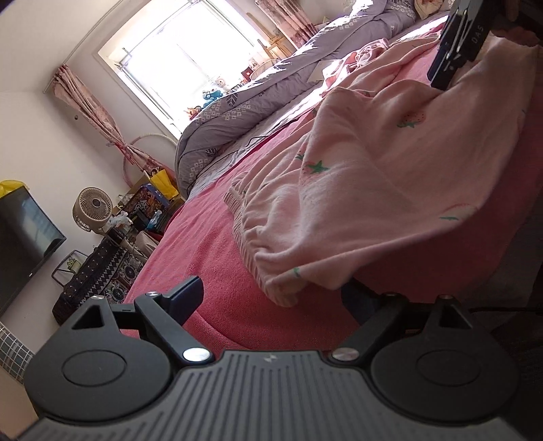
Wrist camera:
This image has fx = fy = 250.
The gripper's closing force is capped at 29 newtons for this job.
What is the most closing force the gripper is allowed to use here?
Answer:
The gripper may use at most 29 newtons of closing force.
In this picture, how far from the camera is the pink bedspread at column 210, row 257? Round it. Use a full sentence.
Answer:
The depth of the pink bedspread at column 210, row 257 is 0.3 metres.
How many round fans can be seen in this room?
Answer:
One fan
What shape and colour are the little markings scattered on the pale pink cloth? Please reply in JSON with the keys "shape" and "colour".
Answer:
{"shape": "star", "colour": "green"}
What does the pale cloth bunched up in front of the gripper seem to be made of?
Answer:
It seems to be made of soft fabric.
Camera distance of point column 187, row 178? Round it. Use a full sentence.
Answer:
Seen from the camera, point column 187, row 178 lies at a depth of 1.2 metres.
